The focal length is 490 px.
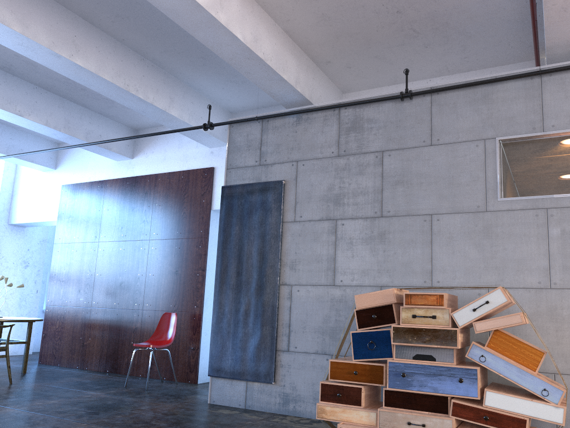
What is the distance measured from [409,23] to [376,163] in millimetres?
1445

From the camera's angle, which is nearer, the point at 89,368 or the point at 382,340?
the point at 382,340

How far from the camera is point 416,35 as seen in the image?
5198 millimetres

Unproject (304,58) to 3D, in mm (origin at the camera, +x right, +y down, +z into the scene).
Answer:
(-16, -1900, 5650)

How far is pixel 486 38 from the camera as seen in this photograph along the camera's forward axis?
5.20m

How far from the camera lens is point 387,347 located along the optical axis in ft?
13.3

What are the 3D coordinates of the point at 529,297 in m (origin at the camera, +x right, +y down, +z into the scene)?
(1.93, 0.63, 4.25)

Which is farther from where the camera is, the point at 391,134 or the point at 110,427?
the point at 391,134

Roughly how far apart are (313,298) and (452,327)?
5.79ft

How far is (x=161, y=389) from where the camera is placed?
6.31 m

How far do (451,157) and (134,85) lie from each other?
3681 mm

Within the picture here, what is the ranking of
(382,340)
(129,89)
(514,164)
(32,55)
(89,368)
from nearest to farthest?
(382,340), (514,164), (32,55), (129,89), (89,368)

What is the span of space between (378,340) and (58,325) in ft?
21.2

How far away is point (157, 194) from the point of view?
7.85m

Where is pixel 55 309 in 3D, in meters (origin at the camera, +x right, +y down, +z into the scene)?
(-4.30, 1.46, 8.47)

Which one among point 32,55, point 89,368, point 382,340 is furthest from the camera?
point 89,368

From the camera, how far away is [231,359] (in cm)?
546

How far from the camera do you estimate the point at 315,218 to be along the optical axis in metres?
5.33

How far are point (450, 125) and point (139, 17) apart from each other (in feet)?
11.0

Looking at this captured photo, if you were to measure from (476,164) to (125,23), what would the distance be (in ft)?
12.7

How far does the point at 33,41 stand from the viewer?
4665 mm

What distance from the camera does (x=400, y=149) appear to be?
16.5 feet
